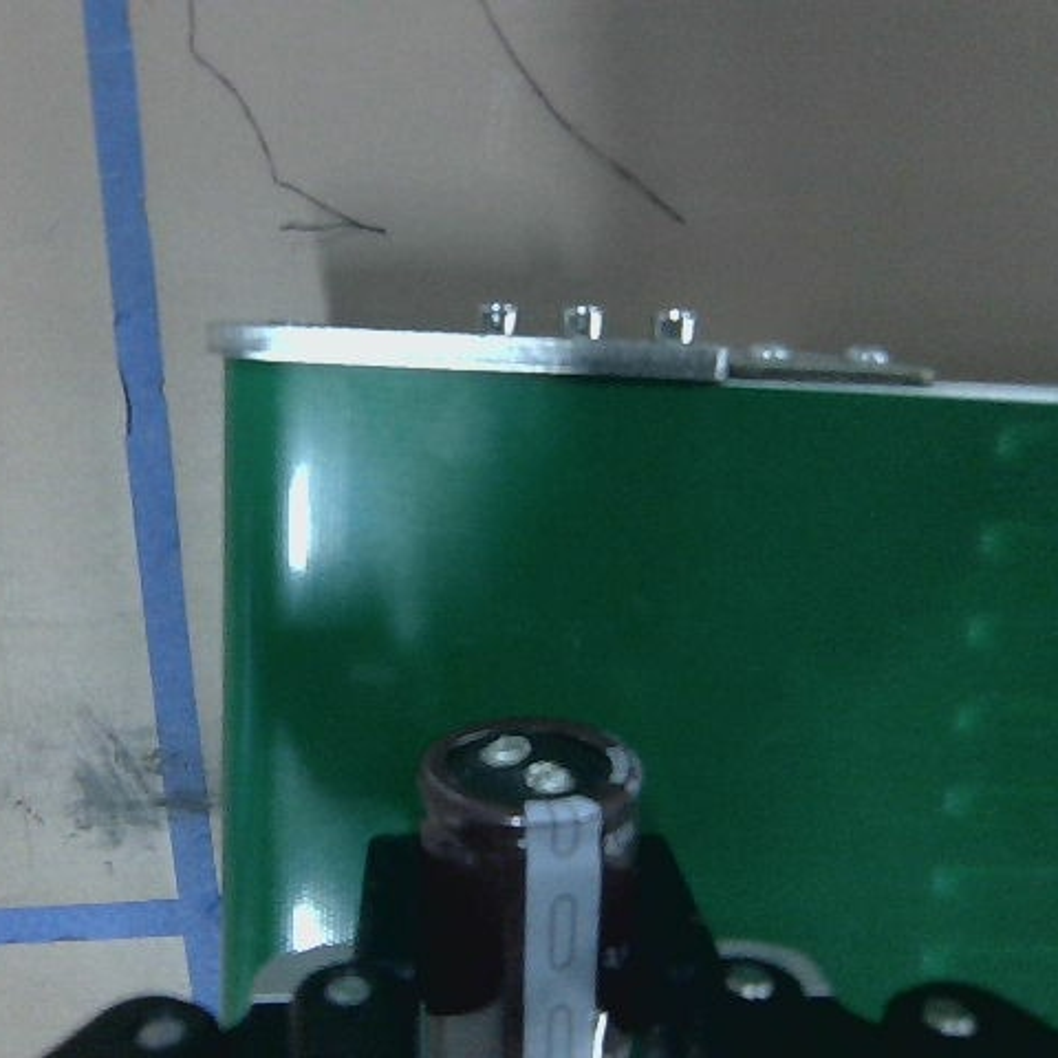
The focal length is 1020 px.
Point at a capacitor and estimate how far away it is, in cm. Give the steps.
Location: (530, 799)
Edges: (424, 888), (633, 888)
Size in pixels = 633 - 424 = 209 px
Actual size ~ 2.9 cm
Depth = focal length * actual size / size in pixels = 1020 * 2.9 / 209 = 14.2 cm
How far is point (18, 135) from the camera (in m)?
0.222
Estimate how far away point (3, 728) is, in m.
0.249
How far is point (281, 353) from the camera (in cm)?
15.8
